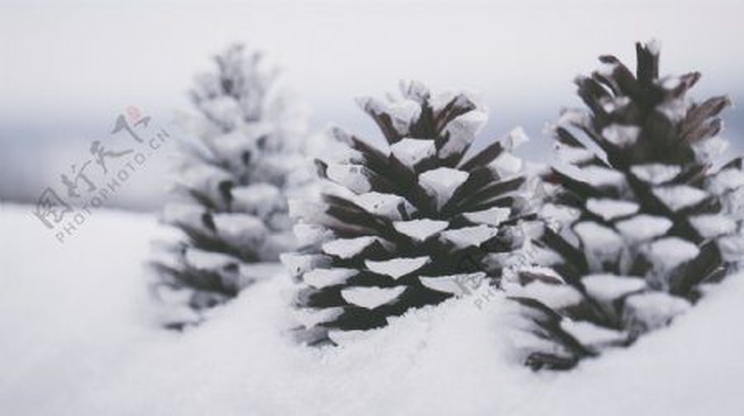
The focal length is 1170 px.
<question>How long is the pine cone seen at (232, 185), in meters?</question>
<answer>0.080</answer>
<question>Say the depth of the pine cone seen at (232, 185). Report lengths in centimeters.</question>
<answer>34.2</answer>
